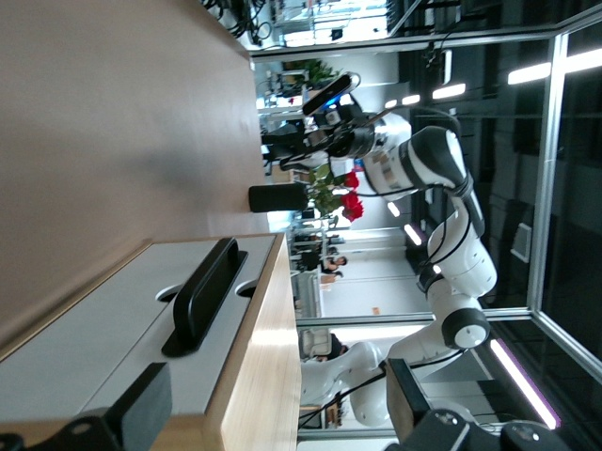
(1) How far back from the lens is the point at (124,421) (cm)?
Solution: I'd estimate 11.3 cm.
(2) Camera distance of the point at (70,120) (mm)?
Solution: It's roughly 395 mm from the lens.
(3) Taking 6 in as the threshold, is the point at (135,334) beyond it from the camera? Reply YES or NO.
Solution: YES
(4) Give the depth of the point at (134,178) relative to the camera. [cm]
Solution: 52.0 cm, roughly.
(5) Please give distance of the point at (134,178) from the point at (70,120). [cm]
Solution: Close to 13.4 cm.
